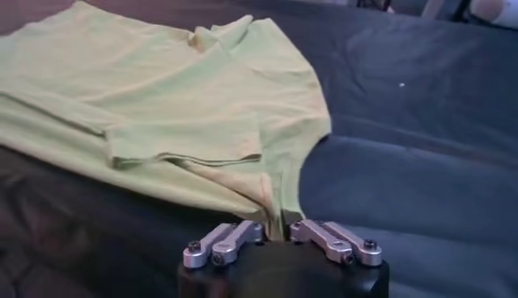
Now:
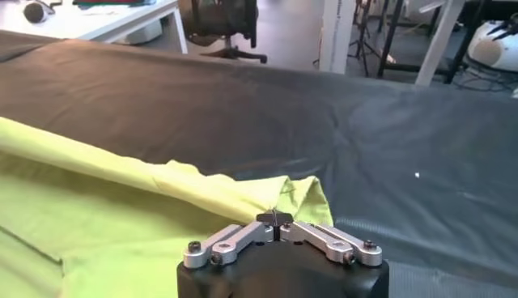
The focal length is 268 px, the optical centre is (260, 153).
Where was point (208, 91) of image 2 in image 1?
[215, 16]
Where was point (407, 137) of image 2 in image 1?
[397, 57]
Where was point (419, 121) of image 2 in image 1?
[410, 46]
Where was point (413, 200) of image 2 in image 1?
[397, 103]
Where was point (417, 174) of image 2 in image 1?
[402, 84]
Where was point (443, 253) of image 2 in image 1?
[417, 138]
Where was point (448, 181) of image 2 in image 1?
[428, 91]
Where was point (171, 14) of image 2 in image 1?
out of view
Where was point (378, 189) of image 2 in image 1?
[368, 95]
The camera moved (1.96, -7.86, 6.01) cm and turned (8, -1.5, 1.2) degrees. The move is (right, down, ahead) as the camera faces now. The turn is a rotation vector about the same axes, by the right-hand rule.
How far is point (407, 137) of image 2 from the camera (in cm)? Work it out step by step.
Same point in image 1: (397, 57)
Lens distortion: small
With the camera's turn undone = (397, 57) rotated by (-8, 1.5, -1.2) degrees = (399, 94)
Parallax in y = 94 - 137 = -43 px
Pixels from centre = 94 - 153 = -59 px
Depth = (focal length * move down - pixels from centre * move ahead) / parallax = (268 * (-7.86) - (-59) * 6.01) / (-43) = (-2106.48 - (-354.59)) / (-43) = -1751.89 / (-43) = 40.7 cm
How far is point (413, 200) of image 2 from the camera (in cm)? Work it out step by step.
Same point in image 1: (397, 103)
Lens distortion: small
With the camera's turn undone = (397, 103) rotated by (-8, 1.5, -1.2) degrees = (403, 138)
Parallax in y = 138 - 200 = -62 px
Pixels from centre = 138 - 153 = -15 px
Depth = (focal length * move down - pixels from centre * move ahead) / parallax = (268 * (-7.86) - (-15) * 6.01) / (-62) = (-2106.48 - (-90.15)) / (-62) = -2016.33 / (-62) = 32.5 cm
